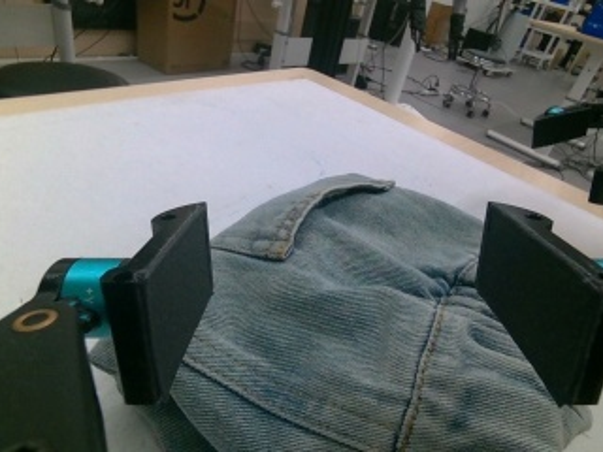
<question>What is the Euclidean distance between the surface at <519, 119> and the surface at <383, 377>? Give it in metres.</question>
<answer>3.54</answer>
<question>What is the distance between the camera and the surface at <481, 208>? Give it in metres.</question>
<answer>0.38</answer>
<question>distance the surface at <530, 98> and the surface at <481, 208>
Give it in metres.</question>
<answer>4.00</answer>
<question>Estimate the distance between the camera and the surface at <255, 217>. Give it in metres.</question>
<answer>0.19</answer>
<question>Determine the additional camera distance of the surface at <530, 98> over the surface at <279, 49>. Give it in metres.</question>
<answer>1.50</answer>
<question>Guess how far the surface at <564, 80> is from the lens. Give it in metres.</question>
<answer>4.82</answer>
